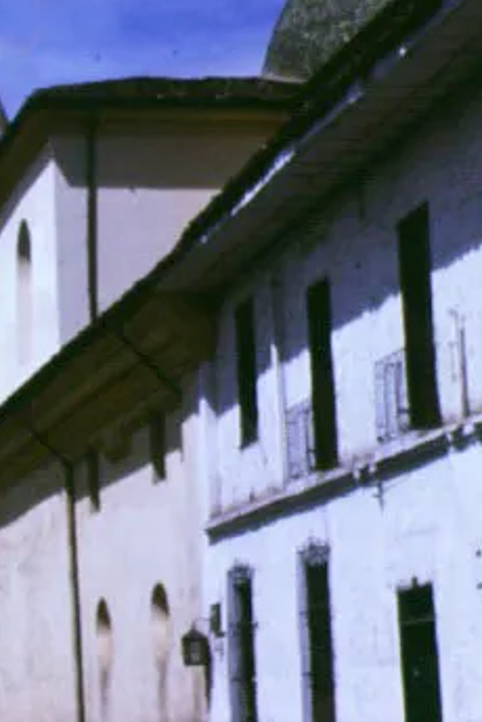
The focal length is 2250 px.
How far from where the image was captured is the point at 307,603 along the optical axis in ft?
70.1

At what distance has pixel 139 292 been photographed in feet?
81.6

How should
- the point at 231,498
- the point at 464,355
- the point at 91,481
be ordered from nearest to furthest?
the point at 464,355 < the point at 231,498 < the point at 91,481

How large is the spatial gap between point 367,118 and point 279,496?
16.8 feet

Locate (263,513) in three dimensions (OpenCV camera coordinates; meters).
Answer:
(0.22, 1.51, 22.52)

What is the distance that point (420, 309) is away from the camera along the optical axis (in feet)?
59.7

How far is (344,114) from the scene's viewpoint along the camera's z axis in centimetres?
1768

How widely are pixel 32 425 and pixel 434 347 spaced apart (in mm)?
14971

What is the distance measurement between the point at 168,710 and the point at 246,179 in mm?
8717

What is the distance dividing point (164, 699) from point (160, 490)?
250 cm

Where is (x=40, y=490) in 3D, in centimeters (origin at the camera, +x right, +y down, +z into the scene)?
(-298, 192, 3343)

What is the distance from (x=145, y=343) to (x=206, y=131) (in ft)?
33.9

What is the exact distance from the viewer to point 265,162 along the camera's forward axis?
1985cm

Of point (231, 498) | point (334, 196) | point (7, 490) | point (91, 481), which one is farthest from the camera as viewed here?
point (7, 490)

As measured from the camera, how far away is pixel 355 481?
19583 mm

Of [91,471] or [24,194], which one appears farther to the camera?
[24,194]

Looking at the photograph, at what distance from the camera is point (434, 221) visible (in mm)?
17583

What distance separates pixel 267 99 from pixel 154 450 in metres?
9.63

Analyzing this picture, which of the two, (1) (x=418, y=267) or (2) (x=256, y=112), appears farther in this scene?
(2) (x=256, y=112)

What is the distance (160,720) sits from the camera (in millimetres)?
27298

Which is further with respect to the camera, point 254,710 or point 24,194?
point 24,194

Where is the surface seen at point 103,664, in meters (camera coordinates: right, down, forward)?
(-1.82, 4.01, 29.92)

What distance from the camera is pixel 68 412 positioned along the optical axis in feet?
99.4
